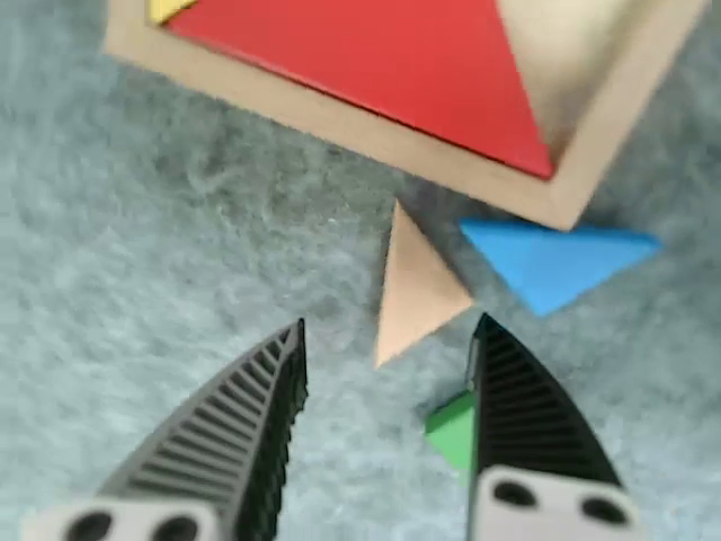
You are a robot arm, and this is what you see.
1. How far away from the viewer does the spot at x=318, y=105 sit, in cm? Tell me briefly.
The camera sees the spot at x=318, y=105 at a depth of 12.0 cm.
